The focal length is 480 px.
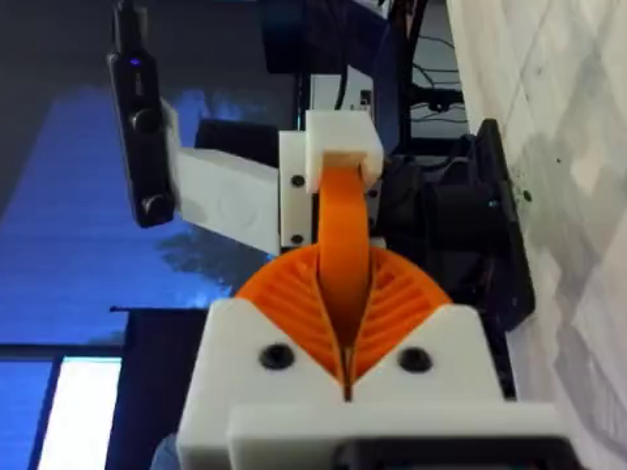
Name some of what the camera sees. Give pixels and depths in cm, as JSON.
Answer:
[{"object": "white holder", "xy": [336, 137], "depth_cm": 21.9}]

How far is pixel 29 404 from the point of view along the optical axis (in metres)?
2.302

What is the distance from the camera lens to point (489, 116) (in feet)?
1.593

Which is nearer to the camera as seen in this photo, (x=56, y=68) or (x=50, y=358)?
(x=50, y=358)

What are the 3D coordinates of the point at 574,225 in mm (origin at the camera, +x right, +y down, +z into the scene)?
(177, -7, 316)

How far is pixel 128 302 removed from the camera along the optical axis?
7.908ft

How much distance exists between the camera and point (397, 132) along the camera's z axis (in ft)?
2.839

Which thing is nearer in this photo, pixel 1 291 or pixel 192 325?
pixel 192 325

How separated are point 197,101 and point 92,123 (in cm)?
58.5

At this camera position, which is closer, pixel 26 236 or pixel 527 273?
pixel 527 273

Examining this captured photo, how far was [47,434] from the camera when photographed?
7.401 ft

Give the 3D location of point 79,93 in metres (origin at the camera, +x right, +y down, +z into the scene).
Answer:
(-1.311, -0.796, 2.725)

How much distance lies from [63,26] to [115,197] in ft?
3.792

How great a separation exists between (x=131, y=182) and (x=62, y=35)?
3049mm

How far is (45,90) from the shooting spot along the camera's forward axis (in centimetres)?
272.5

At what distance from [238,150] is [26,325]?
8.120 feet

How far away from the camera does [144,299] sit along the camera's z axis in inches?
95.07

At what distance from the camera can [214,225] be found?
341mm
